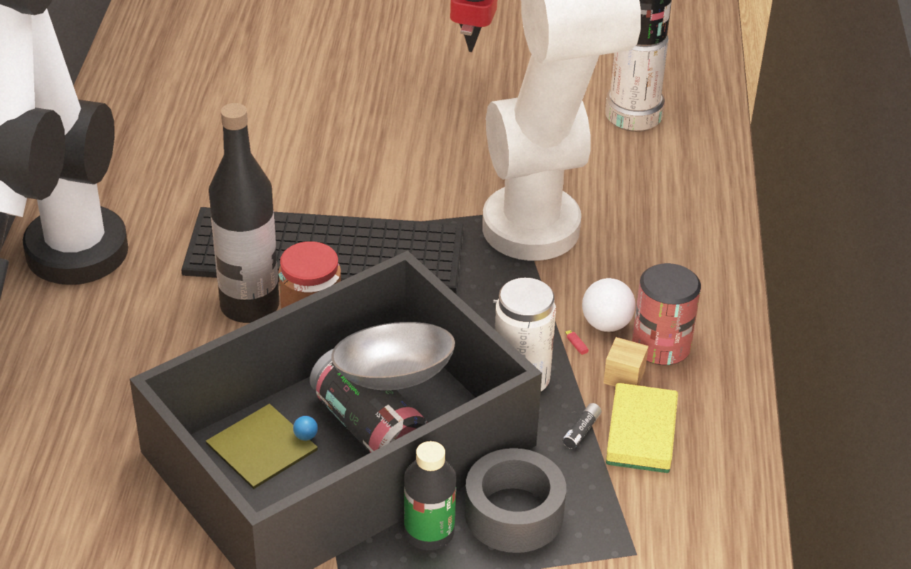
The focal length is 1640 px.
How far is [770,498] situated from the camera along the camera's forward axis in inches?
73.56

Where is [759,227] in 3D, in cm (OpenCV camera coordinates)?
(41.5, -7.7, 223.3)

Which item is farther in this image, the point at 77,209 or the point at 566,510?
the point at 77,209

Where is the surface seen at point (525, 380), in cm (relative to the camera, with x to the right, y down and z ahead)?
(7.8, 10.8, 183.2)

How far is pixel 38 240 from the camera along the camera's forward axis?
6.974ft

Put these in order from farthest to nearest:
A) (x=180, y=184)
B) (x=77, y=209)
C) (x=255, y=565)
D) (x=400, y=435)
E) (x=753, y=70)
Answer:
(x=753, y=70) > (x=180, y=184) > (x=77, y=209) > (x=400, y=435) > (x=255, y=565)

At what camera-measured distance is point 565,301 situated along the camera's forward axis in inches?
83.12

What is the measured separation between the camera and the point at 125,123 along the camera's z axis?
93.66 inches

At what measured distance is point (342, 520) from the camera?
176.1cm

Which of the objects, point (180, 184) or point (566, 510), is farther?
point (180, 184)

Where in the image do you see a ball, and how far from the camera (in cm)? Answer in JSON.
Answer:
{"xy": [305, 428], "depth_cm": 188.9}

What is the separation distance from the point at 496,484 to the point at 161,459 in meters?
0.378

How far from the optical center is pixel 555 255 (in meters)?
2.169

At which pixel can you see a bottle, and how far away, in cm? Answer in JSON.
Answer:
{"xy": [430, 498], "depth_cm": 174.4}

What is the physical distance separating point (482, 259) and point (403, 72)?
17.67 inches

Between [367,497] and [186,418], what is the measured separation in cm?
26.4

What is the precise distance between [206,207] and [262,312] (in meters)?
0.227

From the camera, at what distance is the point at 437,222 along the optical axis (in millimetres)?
2203

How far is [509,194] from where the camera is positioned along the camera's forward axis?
7.048ft
